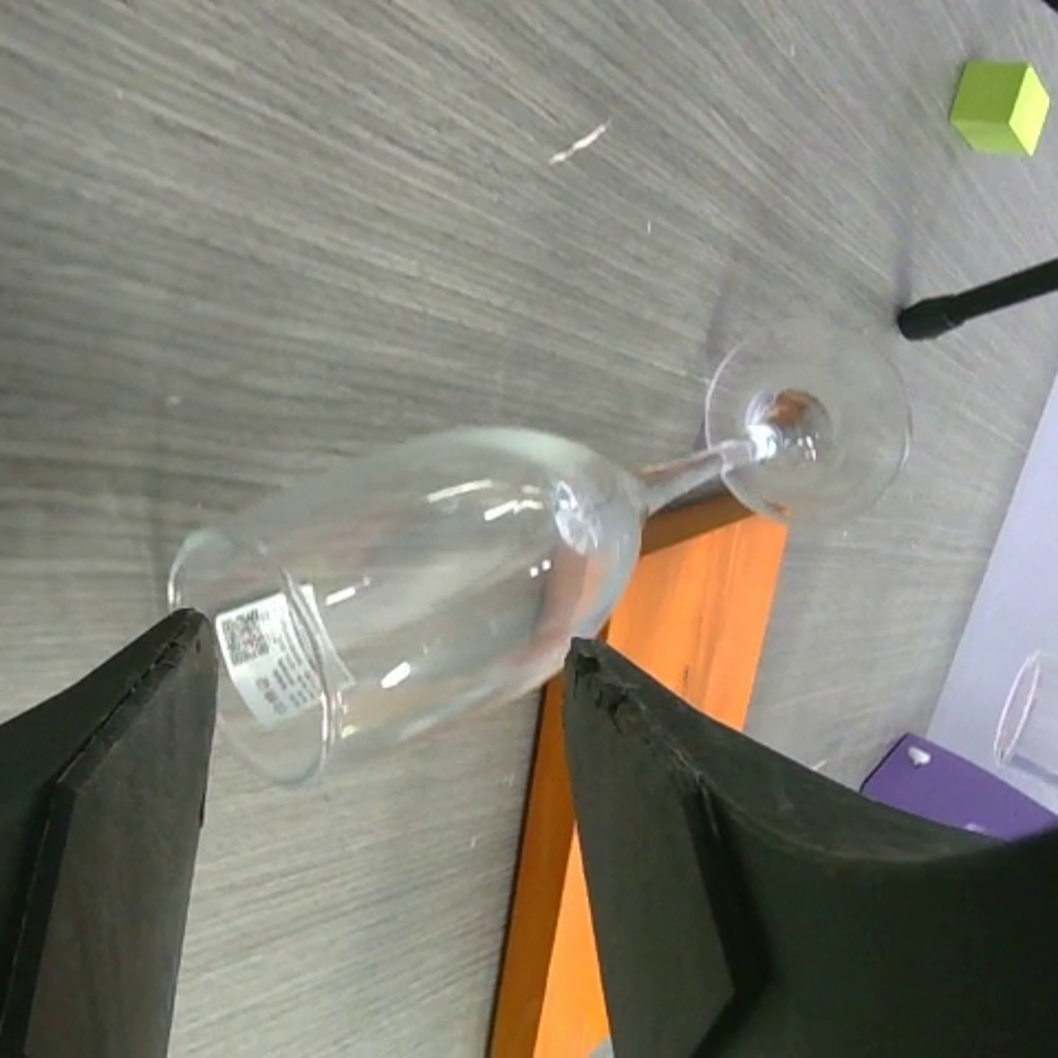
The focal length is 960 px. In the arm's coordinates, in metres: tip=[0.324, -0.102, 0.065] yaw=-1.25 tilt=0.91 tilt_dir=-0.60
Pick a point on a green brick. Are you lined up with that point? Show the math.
Green brick: pixel (999, 111)
Where the gripper would land if lowered straight down: (190, 553)
Offset right in the image ≈ 0.392 m
Offset up in the image ≈ 0.094 m
Image right, in the arm's axes = (cos(yaw), sin(yaw)) = (cos(-1.25), sin(-1.25)) = (0.315, -0.949)
Image up, in the arm's axes = (-sin(yaw), cos(yaw)) = (0.949, 0.315)
Move = offset right × image right + offset up × image up = 0.392 × (0.315, -0.949) + 0.094 × (0.949, 0.315) = (0.213, -0.342) m
New position = tip + move = (0.324, -0.102) + (0.213, -0.342) = (0.537, -0.444) m
Distance to move = √(0.213² + (-0.342)²) = 0.403 m
Lined up (within 0.02 m)? 0.403 ≥ 0.02, so no
